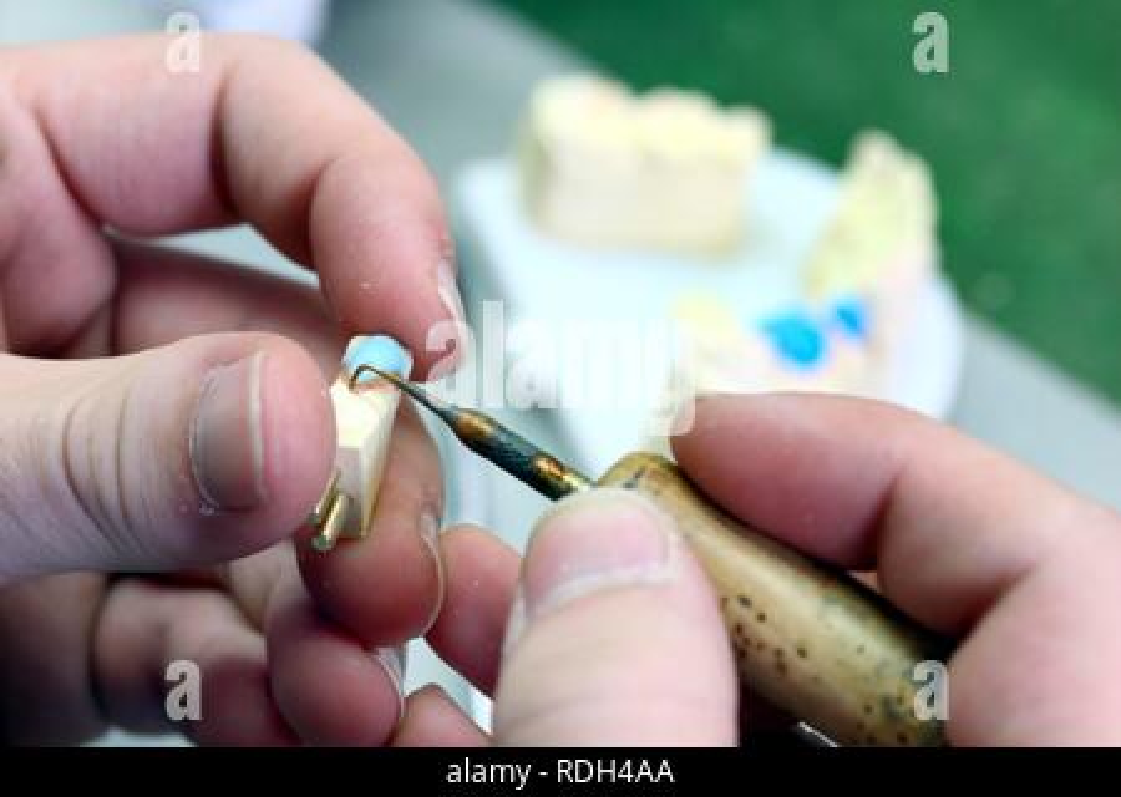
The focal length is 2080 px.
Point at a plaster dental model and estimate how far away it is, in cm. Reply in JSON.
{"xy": [638, 165], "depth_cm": 33.6}
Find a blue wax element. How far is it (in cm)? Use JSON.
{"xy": [377, 357], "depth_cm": 19.9}
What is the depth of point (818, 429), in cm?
19.9
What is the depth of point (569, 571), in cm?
17.5
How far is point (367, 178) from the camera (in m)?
0.222
